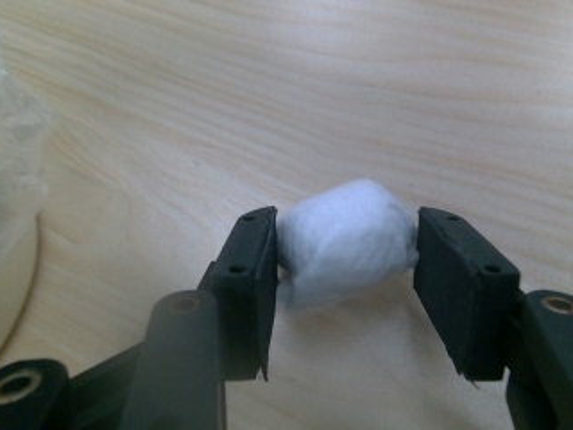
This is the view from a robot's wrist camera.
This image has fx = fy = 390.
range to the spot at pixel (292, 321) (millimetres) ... 119
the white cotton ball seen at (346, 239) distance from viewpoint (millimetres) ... 91
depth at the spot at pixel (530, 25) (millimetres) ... 163
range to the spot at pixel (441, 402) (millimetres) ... 105
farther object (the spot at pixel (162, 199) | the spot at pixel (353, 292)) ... spot at pixel (162, 199)
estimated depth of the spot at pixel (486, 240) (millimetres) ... 79
